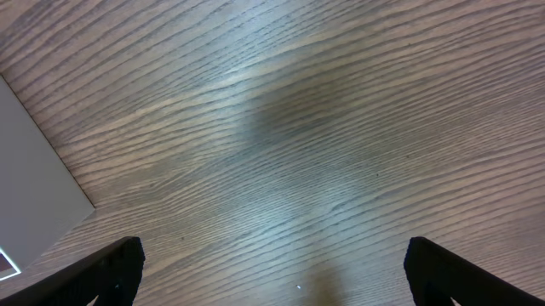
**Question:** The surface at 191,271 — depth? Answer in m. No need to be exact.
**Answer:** 0.32

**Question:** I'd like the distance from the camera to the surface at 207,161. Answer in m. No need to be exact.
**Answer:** 0.28

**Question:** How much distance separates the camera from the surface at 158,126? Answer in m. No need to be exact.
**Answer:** 0.26

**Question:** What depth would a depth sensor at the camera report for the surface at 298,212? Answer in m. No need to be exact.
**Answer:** 0.29

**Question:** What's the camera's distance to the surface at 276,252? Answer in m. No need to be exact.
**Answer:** 0.31

